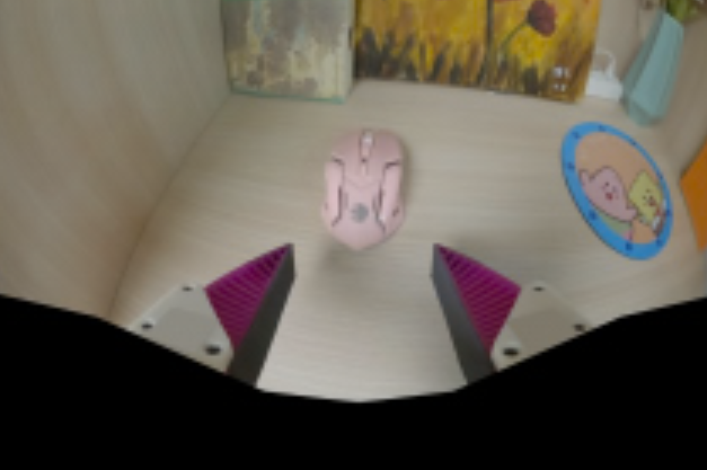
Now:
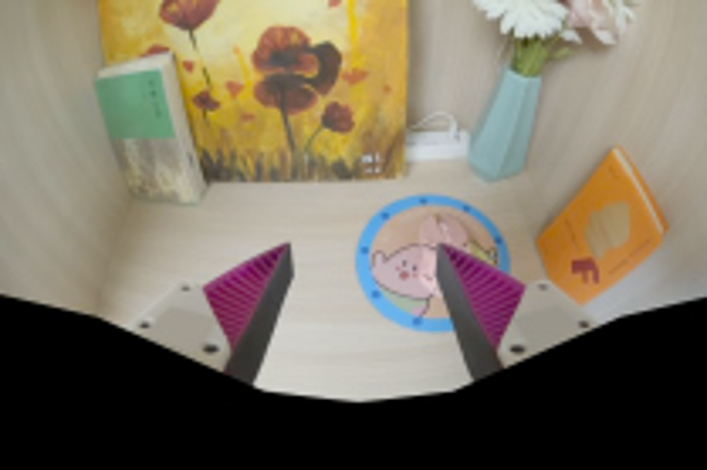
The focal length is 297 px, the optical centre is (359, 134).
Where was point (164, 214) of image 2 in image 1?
[286, 111]
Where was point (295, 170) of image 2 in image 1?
[483, 72]
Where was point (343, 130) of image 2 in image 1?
[544, 31]
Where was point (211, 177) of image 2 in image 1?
[364, 71]
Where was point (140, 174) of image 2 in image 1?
[261, 52]
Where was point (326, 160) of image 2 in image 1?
[520, 64]
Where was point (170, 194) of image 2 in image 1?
[304, 83]
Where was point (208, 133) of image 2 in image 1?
[381, 8]
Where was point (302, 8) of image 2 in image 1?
out of view
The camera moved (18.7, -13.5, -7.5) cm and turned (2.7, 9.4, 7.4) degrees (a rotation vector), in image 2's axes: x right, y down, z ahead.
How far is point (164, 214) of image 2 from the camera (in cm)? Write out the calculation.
Same point in image 1: (286, 111)
Lens distortion: too large to triangulate
Depth ~ 41.3 cm
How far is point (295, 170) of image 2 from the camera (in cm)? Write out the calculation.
Same point in image 1: (483, 72)
Lens distortion: too large to triangulate
Depth ~ 45.3 cm
